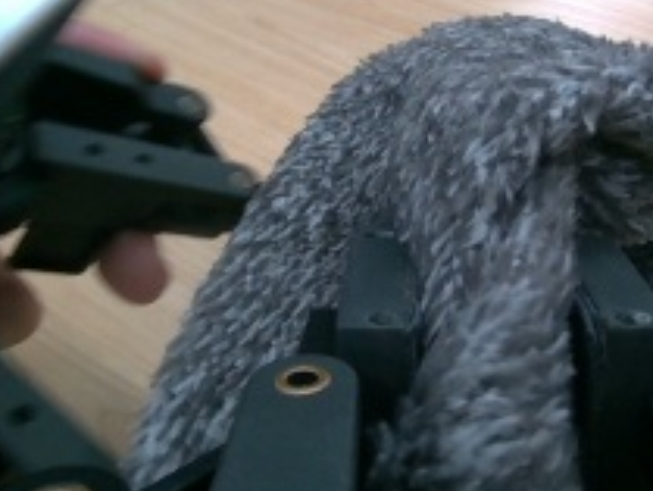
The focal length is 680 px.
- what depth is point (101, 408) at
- 23.9 cm.
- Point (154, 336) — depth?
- 25.8 cm.
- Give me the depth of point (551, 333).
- 7.5 cm.
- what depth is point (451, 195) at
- 8.5 cm.
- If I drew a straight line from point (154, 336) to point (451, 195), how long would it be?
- 19.3 cm.
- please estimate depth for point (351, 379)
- 7.2 cm.
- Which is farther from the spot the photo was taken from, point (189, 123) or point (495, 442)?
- Point (189, 123).
